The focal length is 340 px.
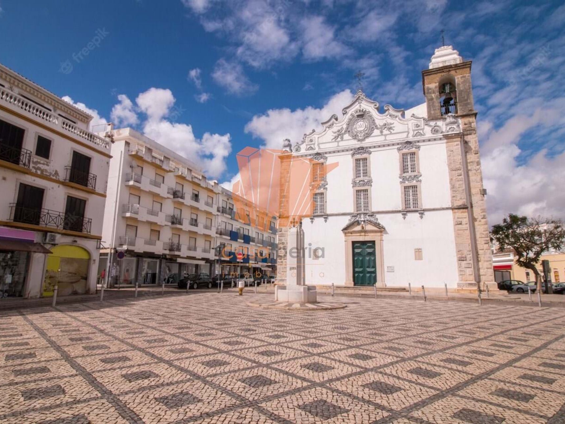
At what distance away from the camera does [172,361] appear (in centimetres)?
522

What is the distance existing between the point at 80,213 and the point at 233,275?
23.6 metres

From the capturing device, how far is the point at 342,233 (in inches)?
975

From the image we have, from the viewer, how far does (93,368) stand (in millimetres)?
4776

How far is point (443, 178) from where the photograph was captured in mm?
23078

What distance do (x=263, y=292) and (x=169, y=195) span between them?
15.7 m

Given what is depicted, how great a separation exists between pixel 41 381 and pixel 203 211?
3525 centimetres

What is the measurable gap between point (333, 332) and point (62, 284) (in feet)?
50.9

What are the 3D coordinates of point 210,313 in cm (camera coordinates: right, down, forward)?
(-237, 335, 1123)

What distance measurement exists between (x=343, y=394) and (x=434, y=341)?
4169 mm

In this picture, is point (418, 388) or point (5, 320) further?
point (5, 320)

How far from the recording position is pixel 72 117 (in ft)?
69.6

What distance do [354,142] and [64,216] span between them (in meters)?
19.6

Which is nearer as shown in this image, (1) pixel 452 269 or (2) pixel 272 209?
(1) pixel 452 269

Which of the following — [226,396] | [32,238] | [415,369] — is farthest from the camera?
[32,238]

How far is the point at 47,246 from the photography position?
1618 centimetres

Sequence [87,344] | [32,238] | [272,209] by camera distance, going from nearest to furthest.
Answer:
[87,344]
[32,238]
[272,209]

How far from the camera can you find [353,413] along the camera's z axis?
3.49m

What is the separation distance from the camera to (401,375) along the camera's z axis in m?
4.85

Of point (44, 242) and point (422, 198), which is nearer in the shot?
point (44, 242)

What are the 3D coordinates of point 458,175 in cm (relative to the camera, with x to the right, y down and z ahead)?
(1147, -238, 2263)

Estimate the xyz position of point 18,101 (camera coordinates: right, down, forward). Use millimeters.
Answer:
(-12050, -5047, 15317)

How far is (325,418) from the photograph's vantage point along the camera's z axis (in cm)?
335
